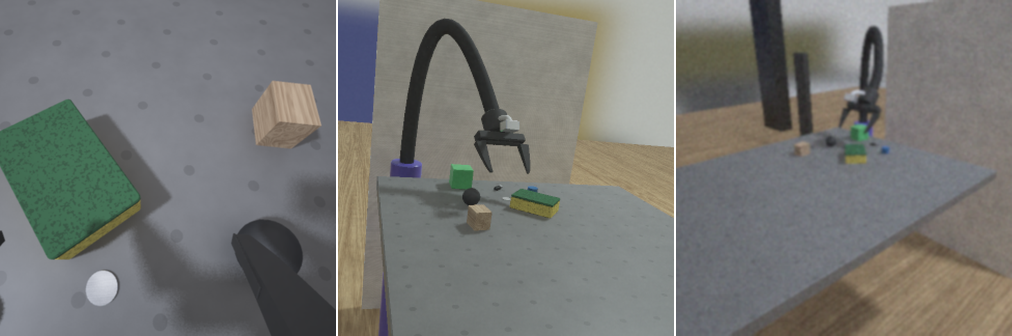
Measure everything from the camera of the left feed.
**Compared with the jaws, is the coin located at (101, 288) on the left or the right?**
Left.

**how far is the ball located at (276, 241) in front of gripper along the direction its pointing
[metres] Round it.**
0.03 m.

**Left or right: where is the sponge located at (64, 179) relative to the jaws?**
Left.

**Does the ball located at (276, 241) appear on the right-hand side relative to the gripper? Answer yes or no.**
Yes.

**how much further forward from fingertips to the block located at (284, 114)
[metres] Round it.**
0.11 m.

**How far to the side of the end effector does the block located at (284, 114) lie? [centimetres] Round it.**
Right: 12 cm.

